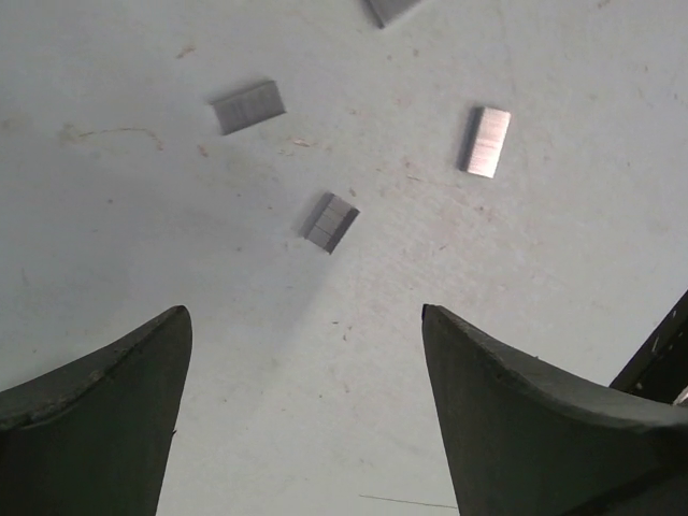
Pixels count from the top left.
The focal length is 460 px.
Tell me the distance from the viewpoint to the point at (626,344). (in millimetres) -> 228mm
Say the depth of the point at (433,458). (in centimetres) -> 23.1cm
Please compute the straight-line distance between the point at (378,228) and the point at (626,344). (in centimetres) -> 13.4cm
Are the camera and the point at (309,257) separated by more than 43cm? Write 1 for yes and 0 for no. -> 0
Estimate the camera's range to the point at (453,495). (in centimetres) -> 23.8cm
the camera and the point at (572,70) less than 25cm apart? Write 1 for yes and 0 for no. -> 1
